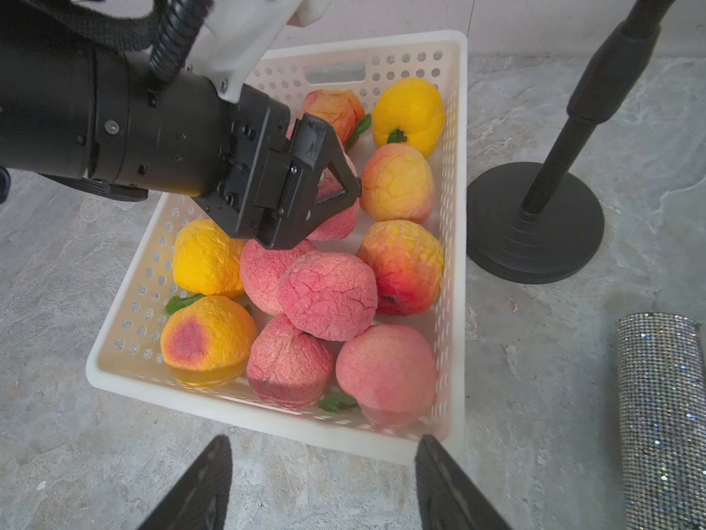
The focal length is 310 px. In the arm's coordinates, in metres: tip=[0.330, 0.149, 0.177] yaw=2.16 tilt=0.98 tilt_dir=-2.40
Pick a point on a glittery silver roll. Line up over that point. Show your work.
Glittery silver roll: pixel (666, 426)
Where the gripper would land: (356, 450)
Error right in the image ≈ 0.176 m
Error up in the image ≈ 0.013 m
Image right, in the arm's axes = (cos(yaw), sin(yaw)) = (cos(2.16), sin(2.16)) = (-0.556, 0.831)
Image up, in the arm's axes = (-sin(yaw), cos(yaw)) = (-0.831, -0.556)
Move = error right × image right + error up × image up = 0.176 × (-0.556, 0.831) + 0.013 × (-0.831, -0.556) = (-0.109, 0.139) m
New position = tip + move = (0.330, 0.149) + (-0.109, 0.139) = (0.221, 0.288) m
Distance to move = √((-0.109)² + 0.139²) = 0.177 m
Lined up before the move (within 0.02 m)? 0.177 ≥ 0.02, so no
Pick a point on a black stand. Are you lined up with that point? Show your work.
Black stand: pixel (536, 218)
Where the gripper would land: (356, 450)
Error right in the image ≈ 0.155 m
Error up in the image ≈ 0.163 m
Image right, in the arm's axes = (cos(yaw), sin(yaw)) = (cos(2.16), sin(2.16)) = (-0.556, 0.831)
Image up, in the arm's axes = (-sin(yaw), cos(yaw)) = (-0.831, -0.556)
Move = error right × image right + error up × image up = 0.155 × (-0.556, 0.831) + 0.163 × (-0.831, -0.556) = (-0.222, 0.038) m
New position = tip + move = (0.330, 0.149) + (-0.222, 0.038) = (0.108, 0.187) m
Distance to move = √((-0.222)² + 0.038²) = 0.225 m
Lined up (within 0.02 m)? 0.225 ≥ 0.02, so no
